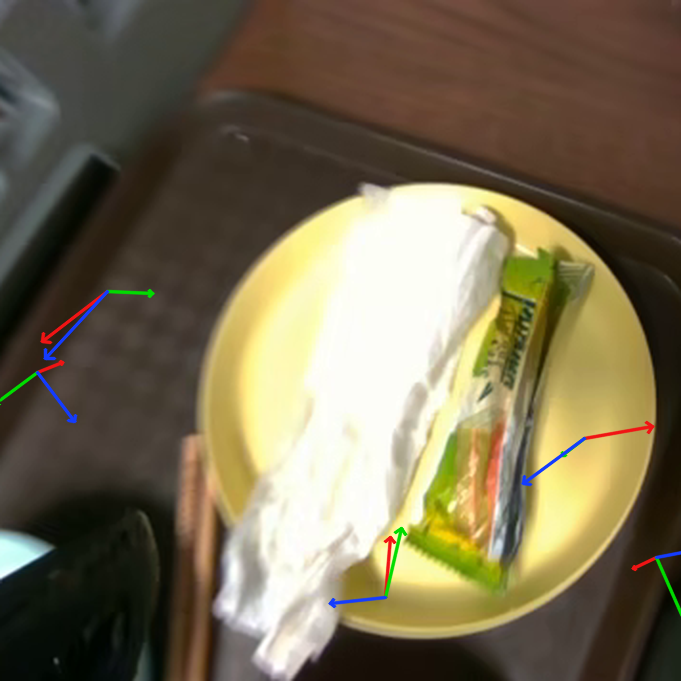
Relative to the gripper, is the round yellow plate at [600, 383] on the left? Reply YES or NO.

NO

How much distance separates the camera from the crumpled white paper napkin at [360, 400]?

26.0 cm

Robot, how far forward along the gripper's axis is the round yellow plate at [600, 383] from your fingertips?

15.3 cm

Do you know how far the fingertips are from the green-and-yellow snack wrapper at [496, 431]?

15.6 cm

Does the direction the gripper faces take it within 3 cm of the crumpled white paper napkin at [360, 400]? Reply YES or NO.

NO

